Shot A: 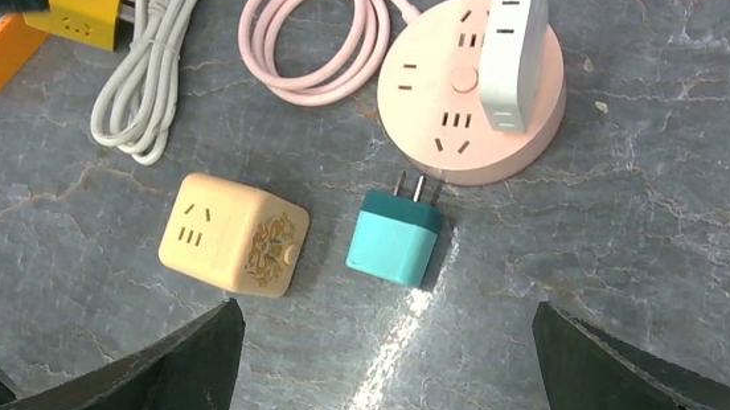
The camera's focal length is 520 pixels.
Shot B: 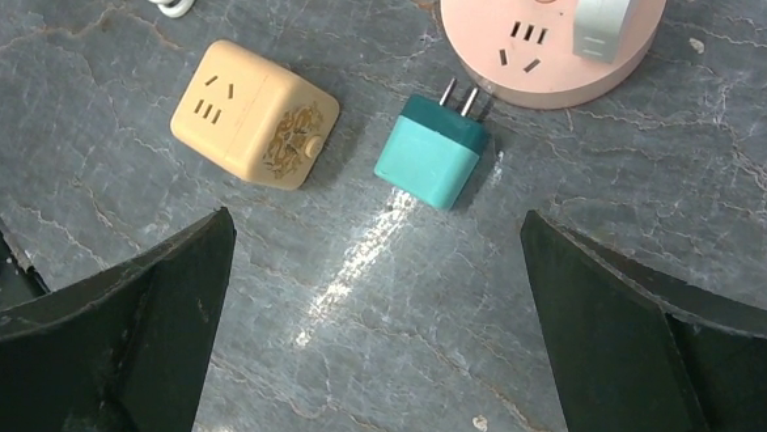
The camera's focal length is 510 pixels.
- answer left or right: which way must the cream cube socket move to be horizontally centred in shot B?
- right
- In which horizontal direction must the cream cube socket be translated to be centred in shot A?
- right
